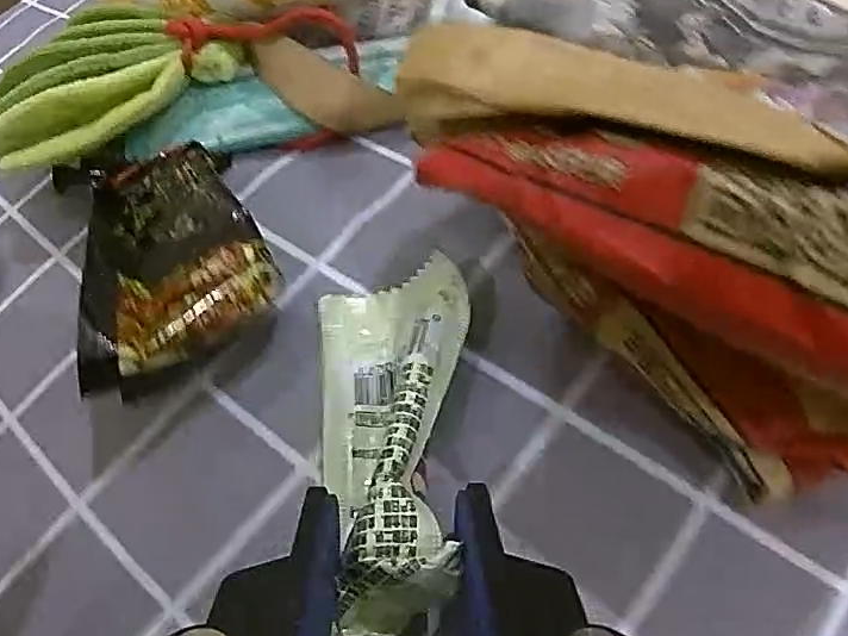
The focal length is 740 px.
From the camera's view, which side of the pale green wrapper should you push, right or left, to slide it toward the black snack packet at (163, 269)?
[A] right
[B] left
A
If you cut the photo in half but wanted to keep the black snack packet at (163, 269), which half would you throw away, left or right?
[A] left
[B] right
B
